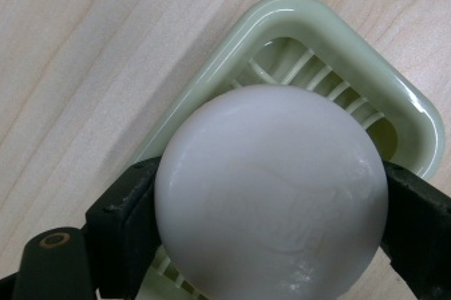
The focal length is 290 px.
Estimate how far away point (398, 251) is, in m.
0.081
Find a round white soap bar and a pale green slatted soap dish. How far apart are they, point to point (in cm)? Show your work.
Round white soap bar: at (272, 190), depth ≈ 7.3 cm
Pale green slatted soap dish: at (291, 46), depth ≈ 11.7 cm
Gap in the image plane ≈ 5.5 cm
Depth gap = 11.7 - 7.3 = 4.4 cm
Distance = sqrt(gap in the image plane^2 + depth gap^2) = sqrt(5.5^2 + 4.4^2) = 7.0 cm
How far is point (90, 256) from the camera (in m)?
0.063
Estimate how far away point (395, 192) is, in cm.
8.2
